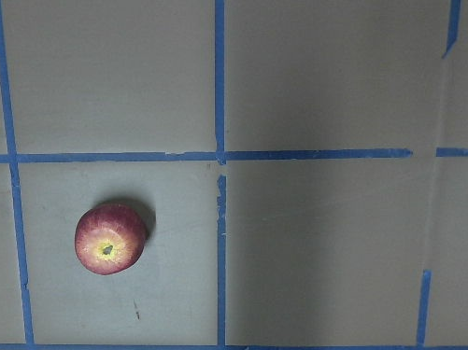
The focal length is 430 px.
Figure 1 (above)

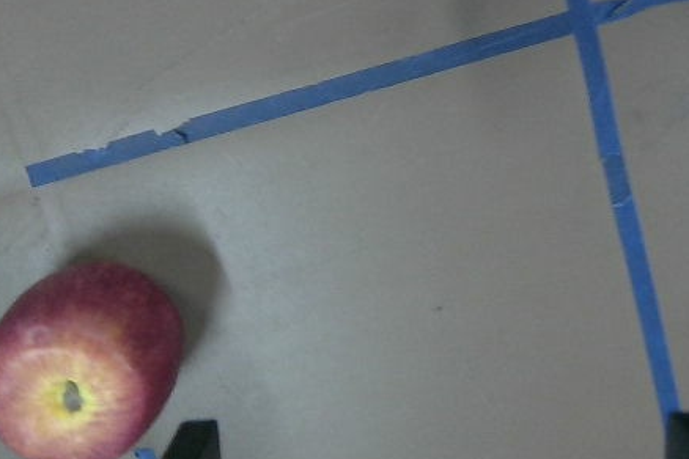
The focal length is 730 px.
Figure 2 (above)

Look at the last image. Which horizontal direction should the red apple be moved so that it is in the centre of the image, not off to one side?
right

